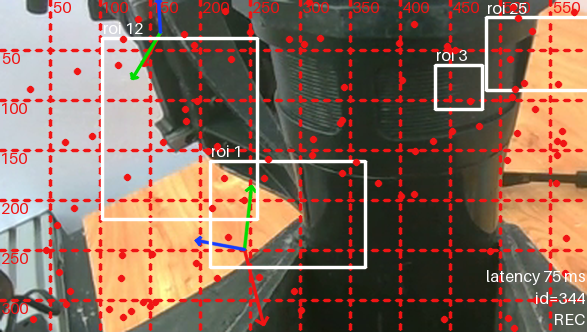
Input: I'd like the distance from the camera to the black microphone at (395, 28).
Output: 3.4 in
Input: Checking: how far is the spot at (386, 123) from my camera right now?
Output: 3.8 in
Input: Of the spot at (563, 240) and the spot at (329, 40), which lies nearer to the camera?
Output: the spot at (329, 40)
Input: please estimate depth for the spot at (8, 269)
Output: 31.8 in
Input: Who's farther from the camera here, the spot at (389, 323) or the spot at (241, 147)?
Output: the spot at (241, 147)
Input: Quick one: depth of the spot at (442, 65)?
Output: 3.6 in
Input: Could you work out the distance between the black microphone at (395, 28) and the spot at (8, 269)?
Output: 31.6 in
